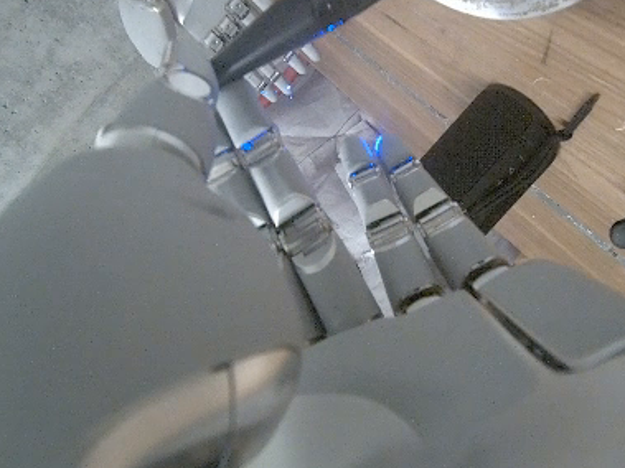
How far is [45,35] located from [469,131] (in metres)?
0.814

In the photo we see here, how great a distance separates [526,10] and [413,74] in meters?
0.235

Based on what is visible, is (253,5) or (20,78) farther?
(20,78)

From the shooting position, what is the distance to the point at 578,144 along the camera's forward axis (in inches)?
9.59

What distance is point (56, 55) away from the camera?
77.3cm

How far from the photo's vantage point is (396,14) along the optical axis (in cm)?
32.9

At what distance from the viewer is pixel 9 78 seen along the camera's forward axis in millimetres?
755

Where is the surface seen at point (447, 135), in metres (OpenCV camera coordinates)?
(0.109, -0.072, 0.283)

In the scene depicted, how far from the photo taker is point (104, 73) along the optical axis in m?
0.844

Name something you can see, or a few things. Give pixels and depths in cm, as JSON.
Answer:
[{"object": "speaker", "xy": [495, 154], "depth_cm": 25.6}]

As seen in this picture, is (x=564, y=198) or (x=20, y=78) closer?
(x=564, y=198)

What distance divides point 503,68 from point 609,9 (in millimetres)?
99

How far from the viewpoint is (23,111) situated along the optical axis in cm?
80.5

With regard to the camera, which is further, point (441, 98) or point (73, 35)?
point (73, 35)

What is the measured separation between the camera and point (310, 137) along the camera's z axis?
2.706ft

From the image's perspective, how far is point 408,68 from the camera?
0.396 meters

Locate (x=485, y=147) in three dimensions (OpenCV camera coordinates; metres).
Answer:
(0.130, -0.059, 0.261)

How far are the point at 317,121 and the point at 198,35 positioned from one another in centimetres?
47.2
